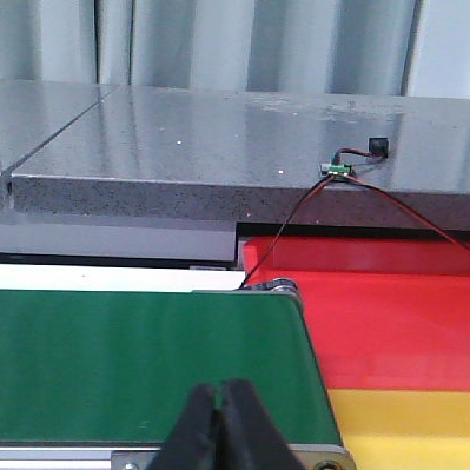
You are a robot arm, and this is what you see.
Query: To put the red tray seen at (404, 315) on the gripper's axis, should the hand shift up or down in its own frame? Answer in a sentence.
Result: For pointing at the red tray seen at (404, 315), the required vertical shift in the gripper frame is down.
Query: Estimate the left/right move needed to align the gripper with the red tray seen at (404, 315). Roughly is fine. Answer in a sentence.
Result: The off-center distance of the red tray from the gripper centerline is 16 cm right.
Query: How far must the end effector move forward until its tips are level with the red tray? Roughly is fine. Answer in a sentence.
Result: Moving straight along its axis, the tool tip reaches the level of the red tray after 38 cm.
